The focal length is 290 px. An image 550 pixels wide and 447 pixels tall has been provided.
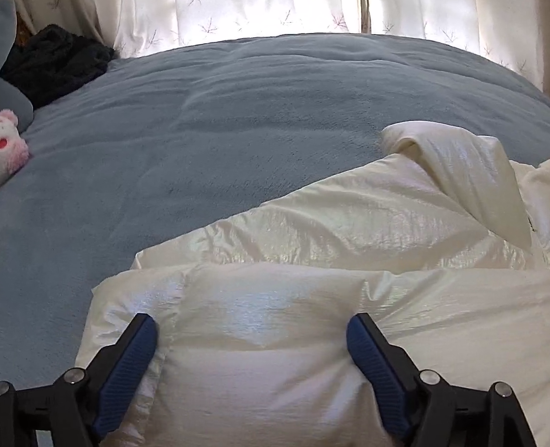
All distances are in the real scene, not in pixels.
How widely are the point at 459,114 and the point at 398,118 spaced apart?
0.398 ft

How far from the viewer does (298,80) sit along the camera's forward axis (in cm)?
39.7

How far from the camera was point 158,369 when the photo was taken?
9.3 centimetres

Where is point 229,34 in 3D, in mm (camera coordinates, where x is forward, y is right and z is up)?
(879, -149, 698)

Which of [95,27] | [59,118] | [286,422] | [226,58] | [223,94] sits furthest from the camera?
[95,27]

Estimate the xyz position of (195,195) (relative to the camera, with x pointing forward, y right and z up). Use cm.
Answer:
(24.2, -6.9, 2.5)

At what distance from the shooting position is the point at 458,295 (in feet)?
0.38

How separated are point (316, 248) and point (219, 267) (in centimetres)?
5.1

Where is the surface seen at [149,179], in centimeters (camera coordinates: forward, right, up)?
(26.8, -12.6, 4.6)

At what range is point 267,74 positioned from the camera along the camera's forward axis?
42.5cm

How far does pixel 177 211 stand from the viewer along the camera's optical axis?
0.759 feet

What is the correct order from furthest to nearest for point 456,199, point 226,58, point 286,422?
point 226,58, point 456,199, point 286,422

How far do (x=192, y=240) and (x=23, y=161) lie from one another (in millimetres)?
443

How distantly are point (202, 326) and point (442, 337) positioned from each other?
0.10 meters

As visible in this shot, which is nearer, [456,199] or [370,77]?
[456,199]

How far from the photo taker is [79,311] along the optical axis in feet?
0.55

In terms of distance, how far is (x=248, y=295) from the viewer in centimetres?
11.4

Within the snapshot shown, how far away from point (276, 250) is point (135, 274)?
0.07 m

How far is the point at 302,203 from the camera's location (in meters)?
0.17

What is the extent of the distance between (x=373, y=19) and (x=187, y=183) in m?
1.01

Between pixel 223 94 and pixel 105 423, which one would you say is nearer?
pixel 105 423

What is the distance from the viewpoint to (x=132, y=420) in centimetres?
7.6
